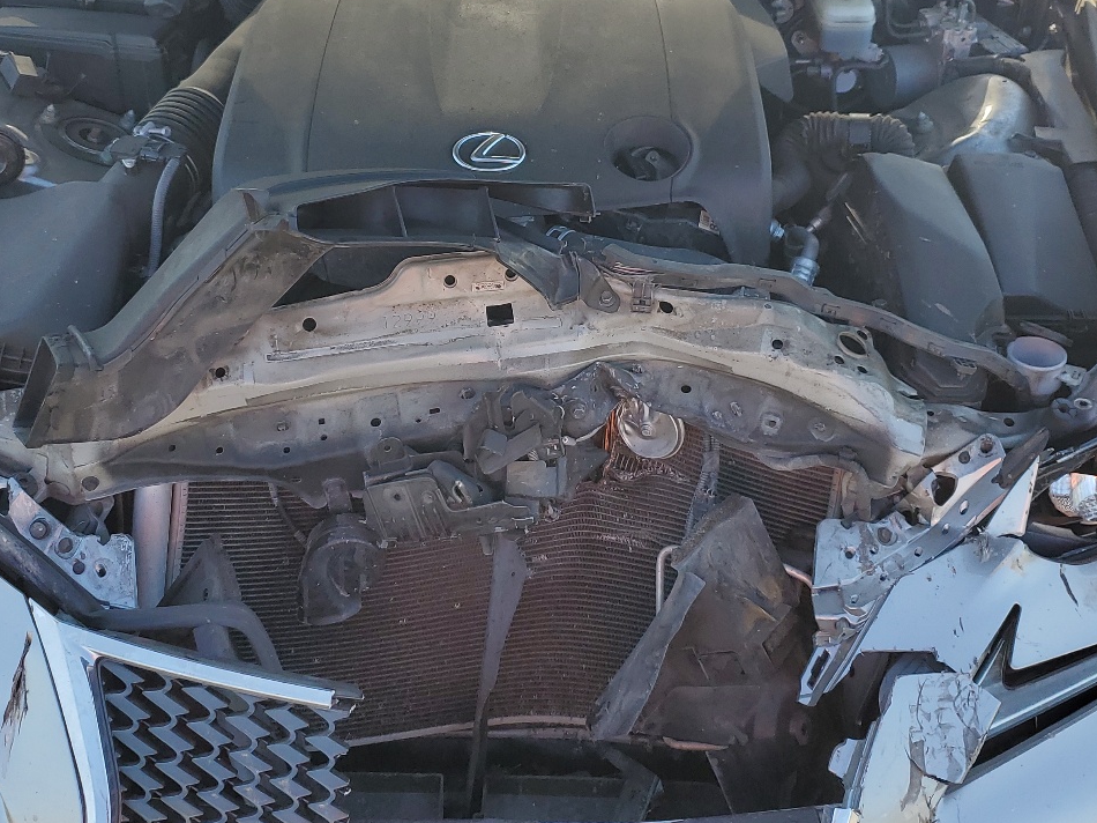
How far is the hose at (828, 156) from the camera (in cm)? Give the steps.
Edge pixels: (772, 195), (911, 136)
True size ≈ 17.5 cm
Size in pixels = √((911 - 772)² + (195 - 136)²) = 151 px
Focal length ≈ 1390 px
Depth = focal length · true size / size in pixels = 1390 · 17.5 / 151 = 161.1 cm
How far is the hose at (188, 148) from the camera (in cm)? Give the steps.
Edge pixels: (249, 20), (147, 276)
True size ≈ 32.3 cm
Size in pixels = √((249 - 147)² + (276 - 20)²) = 276 px
Depth = focal length · true size / size in pixels = 1390 · 32.3 / 276 = 162.7 cm
